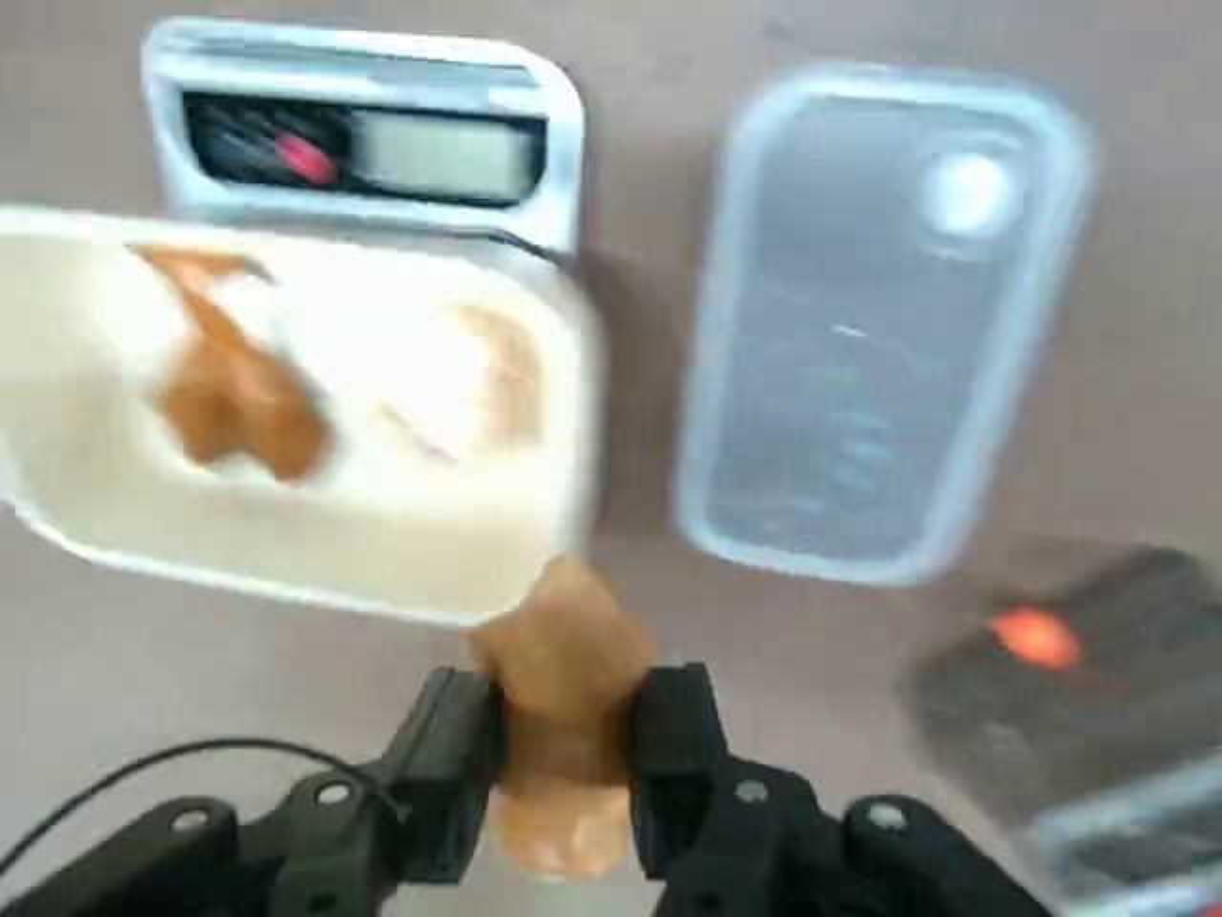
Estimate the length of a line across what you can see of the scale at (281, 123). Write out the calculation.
Real size ≈ 15.5 cm
Edges: (149, 110), (580, 154)
Size in pixels = √((580 − 149)² + (154 − 110)²) = 433 px
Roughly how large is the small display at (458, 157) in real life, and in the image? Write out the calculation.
Real size ≈ 6.1 cm
Edges: (358, 149), (530, 164)
Size in pixels = √((530 − 358)² + (164 − 149)²) = 173 px
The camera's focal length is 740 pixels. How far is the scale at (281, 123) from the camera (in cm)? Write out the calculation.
Depth = focal length × real size ÷ size in pixels = 740 × 15.5 ÷ 433 = 26.5 cm
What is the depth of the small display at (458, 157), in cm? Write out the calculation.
Depth = focal length × real size ÷ size in pixels = 740 × 6.1 ÷ 173 = 26.1 cm
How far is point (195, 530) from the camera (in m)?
0.270
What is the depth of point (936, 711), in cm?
34.7
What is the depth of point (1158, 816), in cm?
33.2
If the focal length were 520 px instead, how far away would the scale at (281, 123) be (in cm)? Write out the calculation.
Depth = focal length × real size ÷ size in pixels = 520 × 15.5 ÷ 433 = 18.6 cm
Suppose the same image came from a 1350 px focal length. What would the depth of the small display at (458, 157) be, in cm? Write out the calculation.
Depth = focal length × real size ÷ size in pixels = 1350 × 6.1 ÷ 173 = 47.6 cm
